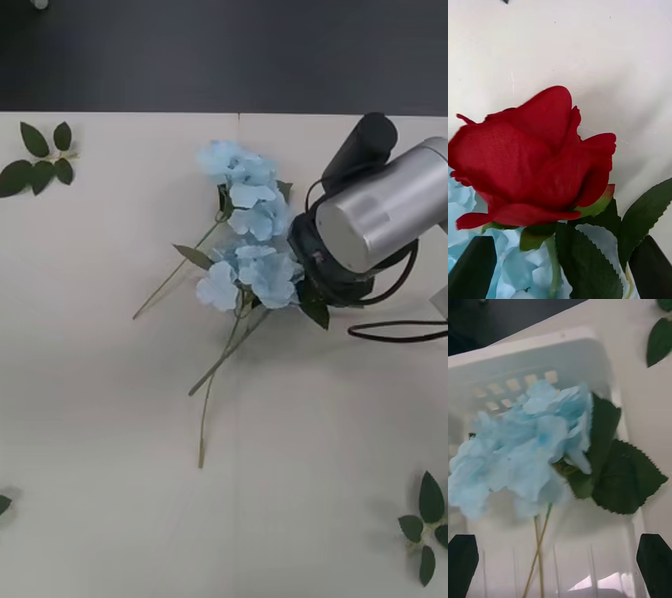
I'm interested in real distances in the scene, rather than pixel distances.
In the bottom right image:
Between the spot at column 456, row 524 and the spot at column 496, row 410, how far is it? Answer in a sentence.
Going straight from the spot at column 496, row 410 to the spot at column 456, row 524 covers 180 millimeters.
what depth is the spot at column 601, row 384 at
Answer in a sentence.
The estimated depth of the spot at column 601, row 384 from the camera is 252 millimeters.
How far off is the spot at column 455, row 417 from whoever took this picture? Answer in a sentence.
In this image, the depth of the spot at column 455, row 417 is roughly 287 millimeters.
